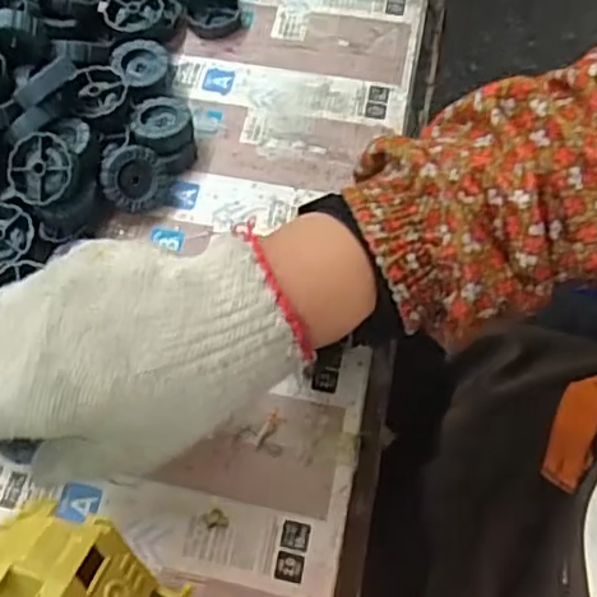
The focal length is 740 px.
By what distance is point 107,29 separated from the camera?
0.478m

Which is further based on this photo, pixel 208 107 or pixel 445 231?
pixel 208 107

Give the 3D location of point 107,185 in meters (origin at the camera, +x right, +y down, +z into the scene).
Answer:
(-0.110, -0.065, 0.416)

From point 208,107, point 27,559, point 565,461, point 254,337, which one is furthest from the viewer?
point 208,107

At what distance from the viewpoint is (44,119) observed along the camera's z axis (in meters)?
0.411

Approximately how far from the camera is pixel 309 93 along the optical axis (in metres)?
0.488

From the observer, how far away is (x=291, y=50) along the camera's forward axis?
0.507 meters

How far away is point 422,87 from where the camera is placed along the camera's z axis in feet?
1.689

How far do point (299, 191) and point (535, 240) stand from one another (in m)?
0.174

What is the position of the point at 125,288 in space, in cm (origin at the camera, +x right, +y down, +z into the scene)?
(-7.3, -0.4, 30.8)

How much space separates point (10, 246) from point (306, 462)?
0.200 meters

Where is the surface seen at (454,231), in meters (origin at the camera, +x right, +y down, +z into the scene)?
(0.062, -0.027, 0.303)

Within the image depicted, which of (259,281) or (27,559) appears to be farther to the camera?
(259,281)

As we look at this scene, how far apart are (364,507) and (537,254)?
0.505ft

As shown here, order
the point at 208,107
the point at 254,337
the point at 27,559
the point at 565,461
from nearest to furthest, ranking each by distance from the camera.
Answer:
the point at 27,559 < the point at 254,337 < the point at 565,461 < the point at 208,107

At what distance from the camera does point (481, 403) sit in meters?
0.453

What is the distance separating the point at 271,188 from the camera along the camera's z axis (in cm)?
45.1

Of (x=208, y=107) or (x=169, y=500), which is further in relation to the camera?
(x=208, y=107)

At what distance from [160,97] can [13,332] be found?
0.204m

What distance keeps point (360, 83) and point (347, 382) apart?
0.683 ft

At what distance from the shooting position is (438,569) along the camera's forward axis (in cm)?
42.2

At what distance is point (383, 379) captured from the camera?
0.404 meters

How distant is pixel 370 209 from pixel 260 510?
0.155 metres
